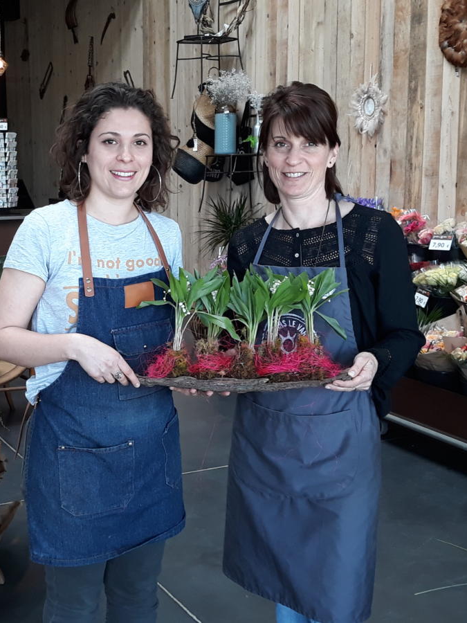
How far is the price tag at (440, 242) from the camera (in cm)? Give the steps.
Opposite edges: (428, 243), (452, 244)
Actual span ≈ 15.9 cm
Span in pixels = √((452 − 428)² + (244 − 243)²) = 24 px
Focal length ≈ 650 px
Distance = focal length × actual span ÷ span in pixels = 650 × 15.9 ÷ 24 = 430.6 cm
